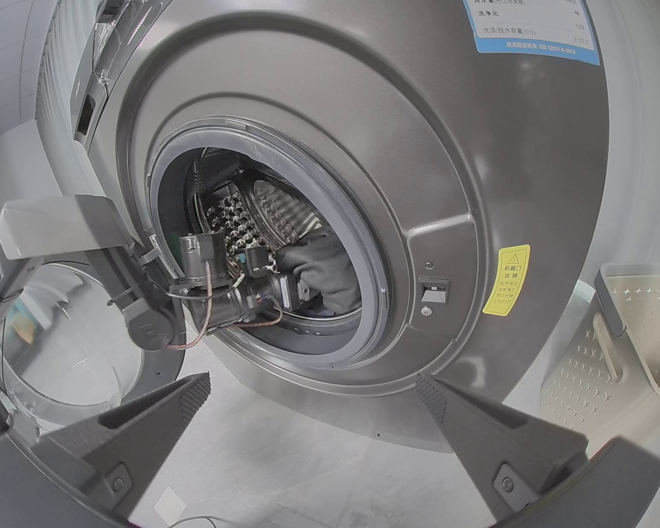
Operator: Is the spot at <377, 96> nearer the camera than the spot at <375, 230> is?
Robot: Yes
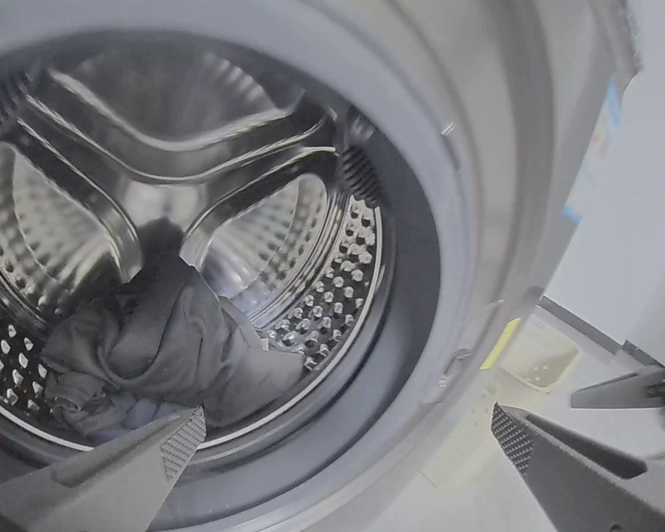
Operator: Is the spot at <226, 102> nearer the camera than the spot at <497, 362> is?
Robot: No
